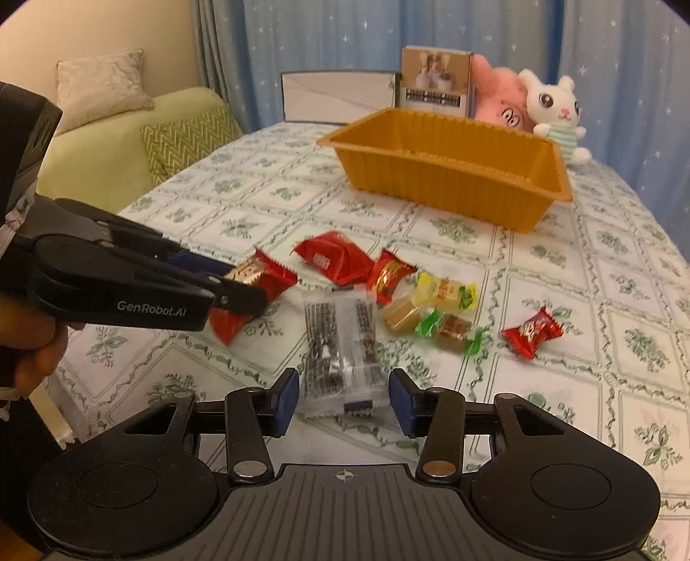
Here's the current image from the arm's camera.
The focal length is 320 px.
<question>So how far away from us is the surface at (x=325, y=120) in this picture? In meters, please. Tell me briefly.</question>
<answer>The z-distance from the camera to the surface at (x=325, y=120) is 0.635 meters.</answer>
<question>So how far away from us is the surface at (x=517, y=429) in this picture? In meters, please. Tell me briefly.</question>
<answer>The z-distance from the camera to the surface at (x=517, y=429) is 0.067 meters.</answer>
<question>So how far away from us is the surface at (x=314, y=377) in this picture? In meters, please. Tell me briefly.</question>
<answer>The z-distance from the camera to the surface at (x=314, y=377) is 0.140 meters.</answer>
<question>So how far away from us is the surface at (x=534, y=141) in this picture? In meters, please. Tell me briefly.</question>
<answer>The z-distance from the camera to the surface at (x=534, y=141) is 0.357 meters.</answer>
